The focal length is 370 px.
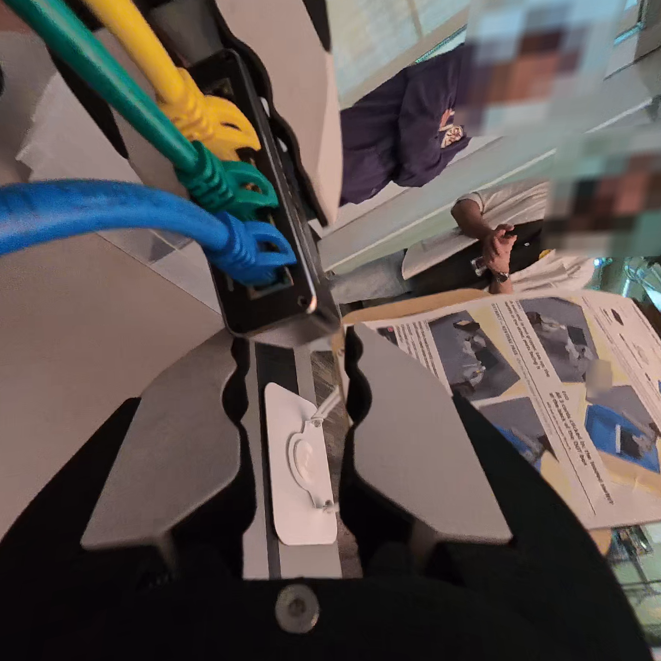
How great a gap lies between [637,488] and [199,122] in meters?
0.492

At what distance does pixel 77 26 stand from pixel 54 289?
32.9cm

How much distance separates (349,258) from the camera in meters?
3.619

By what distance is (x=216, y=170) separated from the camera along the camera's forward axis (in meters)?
0.084

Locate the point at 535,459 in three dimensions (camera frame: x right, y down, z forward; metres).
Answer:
(0.216, 0.140, 0.408)

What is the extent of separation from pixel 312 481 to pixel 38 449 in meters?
0.379

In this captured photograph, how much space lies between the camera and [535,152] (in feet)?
10.357

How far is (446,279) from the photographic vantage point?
1.649 metres

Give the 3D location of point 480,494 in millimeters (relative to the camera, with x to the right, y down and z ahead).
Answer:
(28, 31, 71)

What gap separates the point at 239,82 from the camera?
0.371 feet

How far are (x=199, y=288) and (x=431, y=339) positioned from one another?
0.310 m

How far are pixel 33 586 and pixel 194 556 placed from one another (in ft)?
0.079

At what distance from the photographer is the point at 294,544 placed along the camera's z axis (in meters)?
0.457

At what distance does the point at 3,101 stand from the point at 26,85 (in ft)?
0.156

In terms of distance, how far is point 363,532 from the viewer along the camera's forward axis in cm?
7.2

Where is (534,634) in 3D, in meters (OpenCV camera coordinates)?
(0.026, 0.040, 0.048)

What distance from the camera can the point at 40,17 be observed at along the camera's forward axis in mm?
54

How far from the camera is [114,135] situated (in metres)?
0.134
